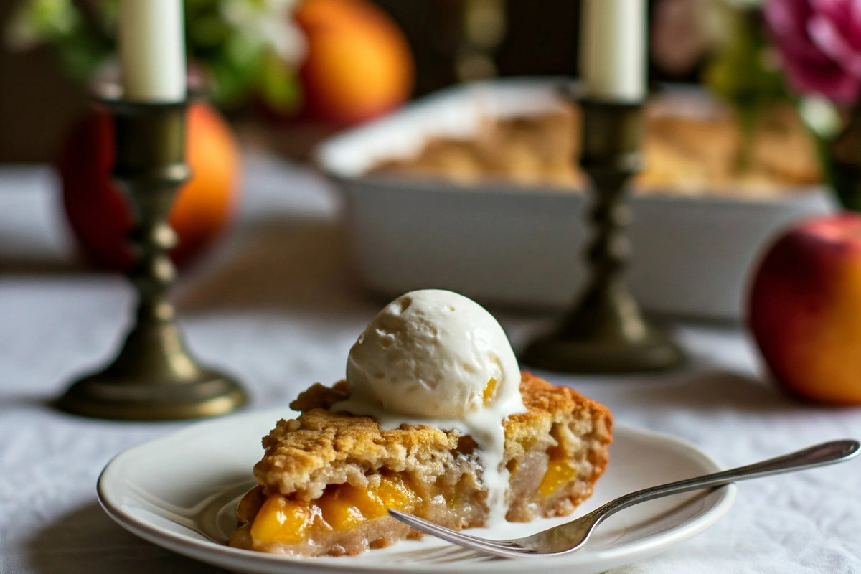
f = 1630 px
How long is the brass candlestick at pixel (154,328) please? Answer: 4.9 inches.
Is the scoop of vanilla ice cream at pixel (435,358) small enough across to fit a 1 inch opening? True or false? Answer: False.
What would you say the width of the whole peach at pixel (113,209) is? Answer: 3.4 inches.
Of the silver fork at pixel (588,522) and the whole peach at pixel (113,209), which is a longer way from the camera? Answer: The whole peach.
